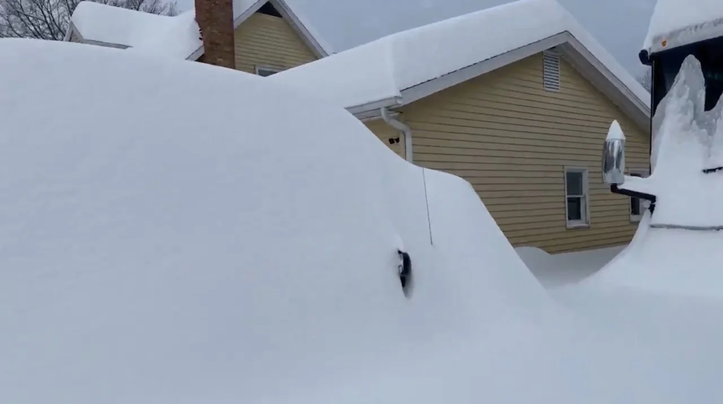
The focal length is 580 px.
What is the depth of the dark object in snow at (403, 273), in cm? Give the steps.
Endpoints: (403, 251), (406, 292)
Physical size ≈ 31.9 cm
Size in the image = √((406 − 403)² + (292 − 251)²) = 41 px
Depth = focal length × physical size ÷ size in the image = 580 × 31.9 ÷ 41 = 451.3 cm
